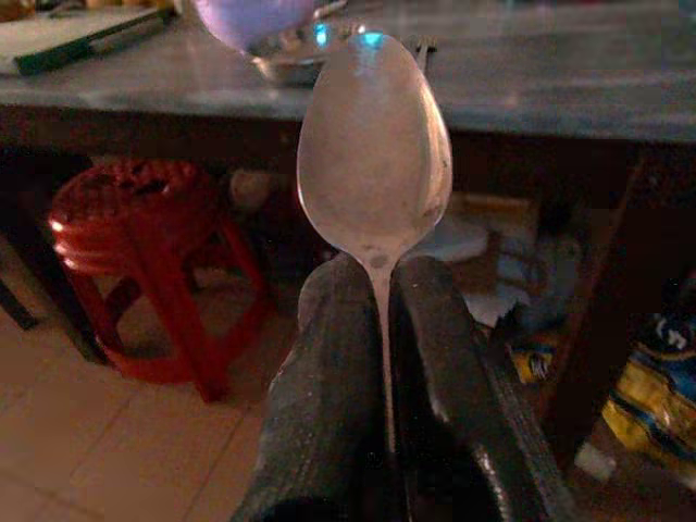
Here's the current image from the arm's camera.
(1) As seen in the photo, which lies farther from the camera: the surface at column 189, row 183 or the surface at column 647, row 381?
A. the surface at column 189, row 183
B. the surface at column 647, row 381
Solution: A.
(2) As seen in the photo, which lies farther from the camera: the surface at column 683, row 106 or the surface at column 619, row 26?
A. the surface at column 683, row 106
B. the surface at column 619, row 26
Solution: B.
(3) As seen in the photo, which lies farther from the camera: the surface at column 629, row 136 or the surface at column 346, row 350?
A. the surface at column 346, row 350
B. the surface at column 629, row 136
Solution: B.
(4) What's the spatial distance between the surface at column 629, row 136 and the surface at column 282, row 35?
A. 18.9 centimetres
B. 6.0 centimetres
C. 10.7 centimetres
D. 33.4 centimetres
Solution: D.
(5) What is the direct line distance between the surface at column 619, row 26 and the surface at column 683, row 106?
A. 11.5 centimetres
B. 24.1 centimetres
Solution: B.
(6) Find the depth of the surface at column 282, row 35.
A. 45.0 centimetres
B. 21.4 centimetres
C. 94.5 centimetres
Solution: A.
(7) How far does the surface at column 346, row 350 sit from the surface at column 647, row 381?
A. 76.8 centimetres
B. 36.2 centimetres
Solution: A.
